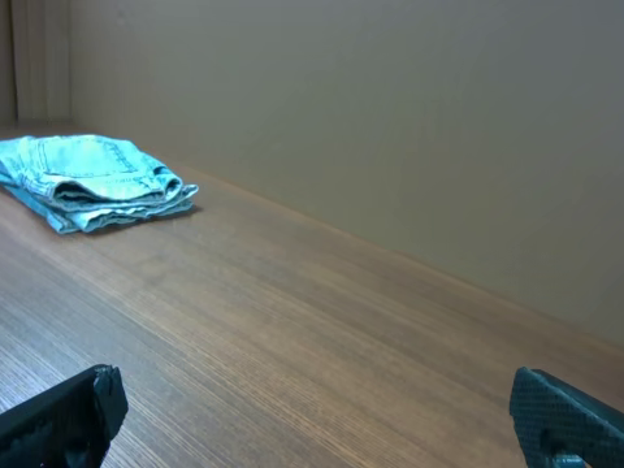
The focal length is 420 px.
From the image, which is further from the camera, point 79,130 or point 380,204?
point 79,130

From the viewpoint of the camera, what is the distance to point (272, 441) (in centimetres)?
30.7

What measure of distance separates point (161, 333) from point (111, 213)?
22.8 centimetres

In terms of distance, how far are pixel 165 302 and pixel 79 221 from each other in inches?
7.02

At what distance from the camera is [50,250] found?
18.67 inches

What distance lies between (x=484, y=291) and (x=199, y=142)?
1.875 ft

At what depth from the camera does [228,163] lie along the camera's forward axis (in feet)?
2.59

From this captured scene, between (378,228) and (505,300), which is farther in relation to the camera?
(378,228)

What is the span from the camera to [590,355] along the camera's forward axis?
49.8 centimetres

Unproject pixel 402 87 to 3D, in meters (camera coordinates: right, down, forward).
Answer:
(0.128, -0.206, 0.590)

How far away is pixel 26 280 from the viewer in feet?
1.37

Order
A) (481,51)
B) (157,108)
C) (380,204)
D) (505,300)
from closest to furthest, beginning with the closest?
(481,51) < (505,300) < (380,204) < (157,108)

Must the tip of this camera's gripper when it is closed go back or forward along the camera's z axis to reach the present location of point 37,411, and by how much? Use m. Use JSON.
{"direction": "back", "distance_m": 0.026}

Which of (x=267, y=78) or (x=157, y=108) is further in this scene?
(x=157, y=108)

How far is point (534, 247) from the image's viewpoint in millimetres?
555

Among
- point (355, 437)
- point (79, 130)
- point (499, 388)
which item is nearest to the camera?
point (355, 437)

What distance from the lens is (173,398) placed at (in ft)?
1.06

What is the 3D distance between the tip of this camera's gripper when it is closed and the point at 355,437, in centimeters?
26.3

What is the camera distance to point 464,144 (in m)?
0.57

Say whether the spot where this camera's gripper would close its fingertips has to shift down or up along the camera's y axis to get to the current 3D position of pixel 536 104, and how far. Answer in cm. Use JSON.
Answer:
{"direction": "up", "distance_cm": 19.4}

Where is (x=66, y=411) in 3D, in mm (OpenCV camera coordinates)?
(-44, 32, 76)

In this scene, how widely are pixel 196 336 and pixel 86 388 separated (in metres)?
0.33

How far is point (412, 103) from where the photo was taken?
0.59 meters

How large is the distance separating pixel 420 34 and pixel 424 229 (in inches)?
10.65

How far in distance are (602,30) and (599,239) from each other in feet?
0.80

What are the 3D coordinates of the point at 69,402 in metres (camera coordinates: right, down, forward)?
(-0.044, 0.031, 0.077)

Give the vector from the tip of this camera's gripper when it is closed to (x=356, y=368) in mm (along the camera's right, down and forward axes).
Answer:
(41, 92, 302)
